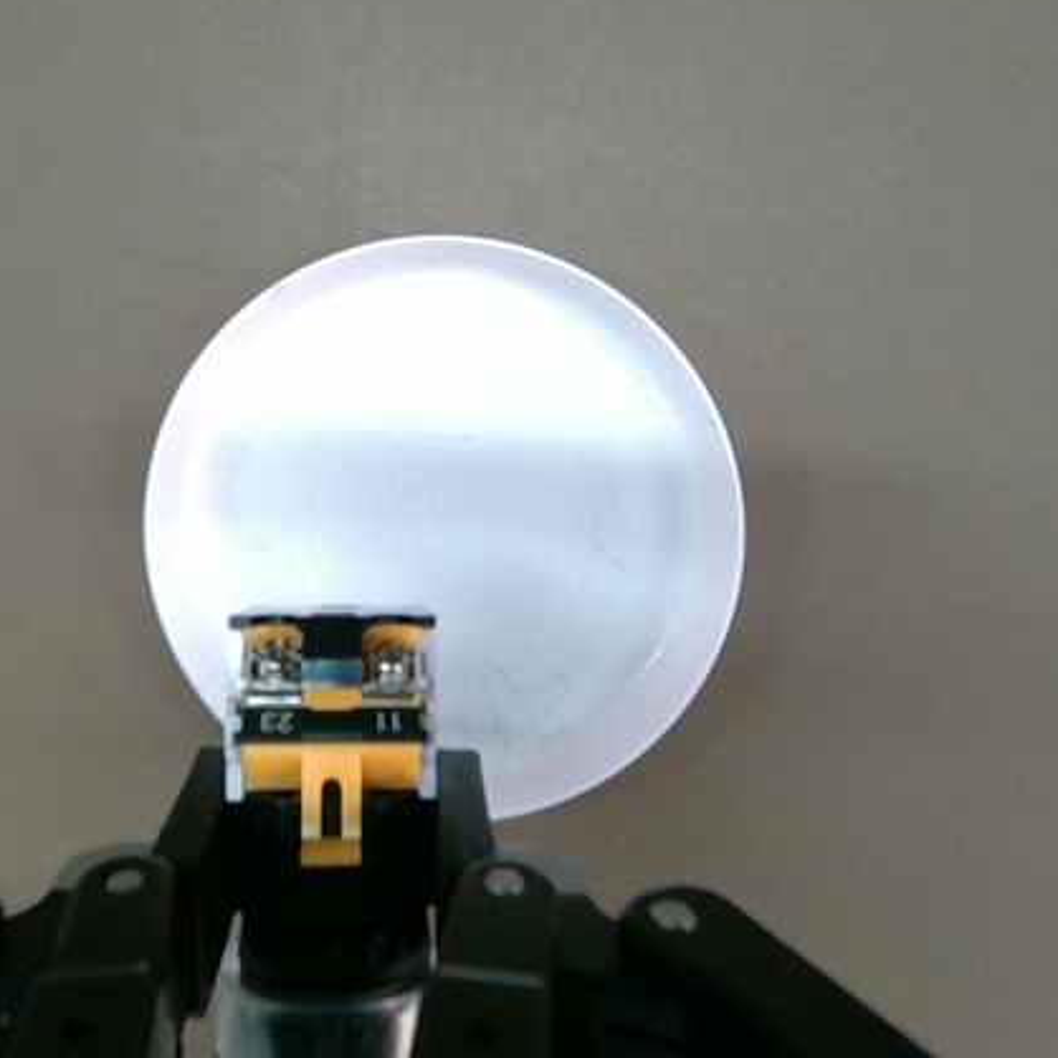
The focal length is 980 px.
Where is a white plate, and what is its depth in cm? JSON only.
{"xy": [439, 423], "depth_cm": 30.5}
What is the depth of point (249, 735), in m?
0.138
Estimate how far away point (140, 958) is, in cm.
10.2
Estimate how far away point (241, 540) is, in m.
0.315
